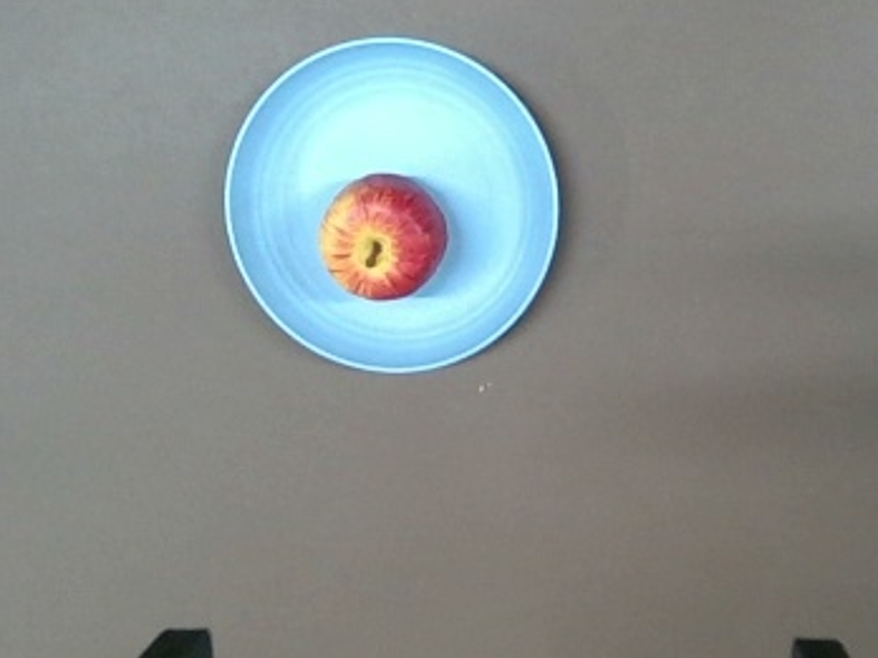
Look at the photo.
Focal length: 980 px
Input: If held right in front of the wrist camera, which would block less of the view, the light blue plate at (402, 107) or the apple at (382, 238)?
Output: the apple
Input: Which of the light blue plate at (402, 107) or the apple would leave more free room in a box after being packed?
Output: the apple
